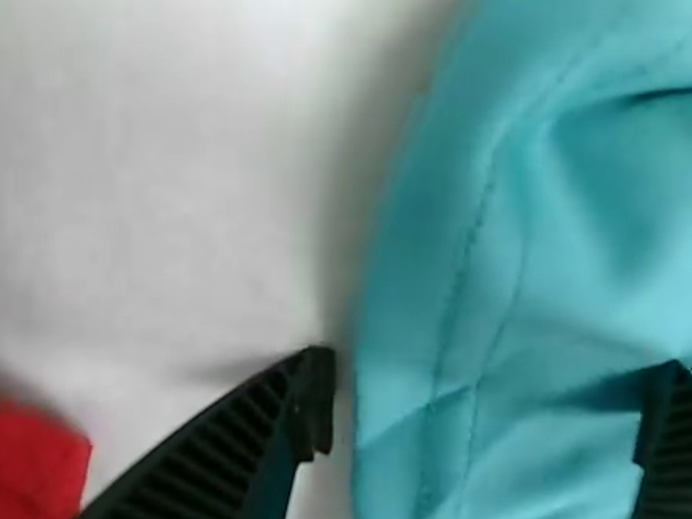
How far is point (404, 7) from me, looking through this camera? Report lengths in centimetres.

Approximately 8.7 centimetres.

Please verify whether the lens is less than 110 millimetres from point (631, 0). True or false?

True

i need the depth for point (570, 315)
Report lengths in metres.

Roughly 0.104 metres.

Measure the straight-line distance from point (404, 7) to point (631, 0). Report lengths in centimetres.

roughly 2.6 centimetres

